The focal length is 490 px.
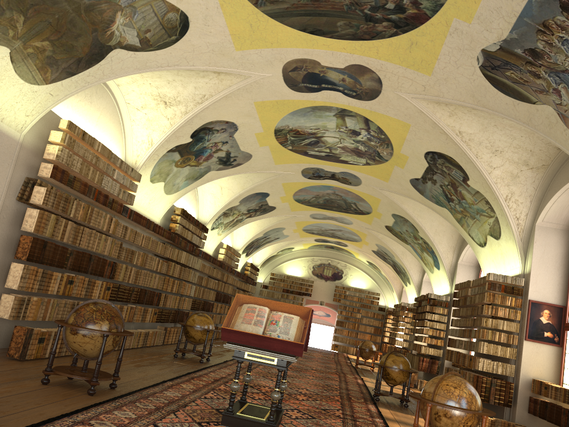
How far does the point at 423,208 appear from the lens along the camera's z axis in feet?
63.1

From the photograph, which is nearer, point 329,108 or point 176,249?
point 329,108

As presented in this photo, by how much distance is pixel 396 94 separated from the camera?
11.7 metres

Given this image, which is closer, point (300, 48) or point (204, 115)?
point (300, 48)

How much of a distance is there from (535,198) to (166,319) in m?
12.8

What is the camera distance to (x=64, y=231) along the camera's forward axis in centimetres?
1057

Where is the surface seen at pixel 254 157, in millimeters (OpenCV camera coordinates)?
(-1051, -2343, 17421)

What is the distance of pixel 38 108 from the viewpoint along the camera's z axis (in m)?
9.57

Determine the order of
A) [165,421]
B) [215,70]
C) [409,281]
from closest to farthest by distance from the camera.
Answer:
[165,421] → [215,70] → [409,281]

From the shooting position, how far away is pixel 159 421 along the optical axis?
6.83 m

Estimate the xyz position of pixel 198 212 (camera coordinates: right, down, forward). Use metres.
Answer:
(-3.79, -0.47, 21.76)

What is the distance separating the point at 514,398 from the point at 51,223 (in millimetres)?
11317

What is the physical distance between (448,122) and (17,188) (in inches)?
378

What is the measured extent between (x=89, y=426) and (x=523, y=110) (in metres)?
8.93

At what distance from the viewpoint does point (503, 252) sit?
1382 centimetres

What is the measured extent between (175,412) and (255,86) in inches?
320

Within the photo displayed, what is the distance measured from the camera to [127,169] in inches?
508

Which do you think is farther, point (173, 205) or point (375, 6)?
point (173, 205)

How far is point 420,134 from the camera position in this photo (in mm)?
13010

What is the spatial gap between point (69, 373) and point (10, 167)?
4.23m

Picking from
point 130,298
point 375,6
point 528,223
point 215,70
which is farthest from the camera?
point 130,298

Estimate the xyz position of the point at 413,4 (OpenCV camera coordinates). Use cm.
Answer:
(222, -377, 848)

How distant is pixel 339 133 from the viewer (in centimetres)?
1507
